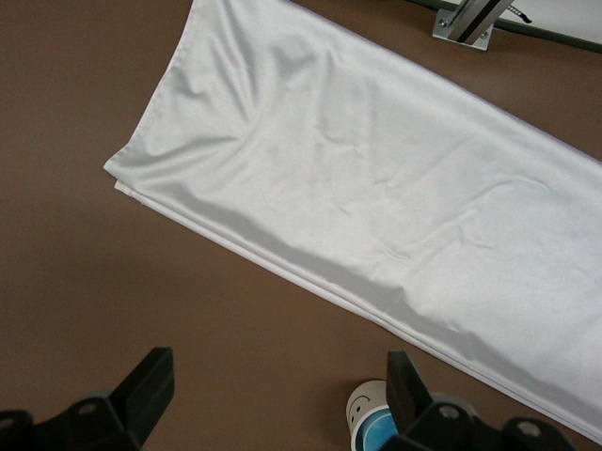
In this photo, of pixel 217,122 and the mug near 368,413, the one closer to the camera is the mug near 368,413.
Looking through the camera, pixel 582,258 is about 50.8 cm away.
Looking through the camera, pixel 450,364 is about 50.7 cm away.
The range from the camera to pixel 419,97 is 51.1 cm.
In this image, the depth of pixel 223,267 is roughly 51.1 cm.
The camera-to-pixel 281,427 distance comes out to 51.0 cm.
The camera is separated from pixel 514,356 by 50.5 cm.
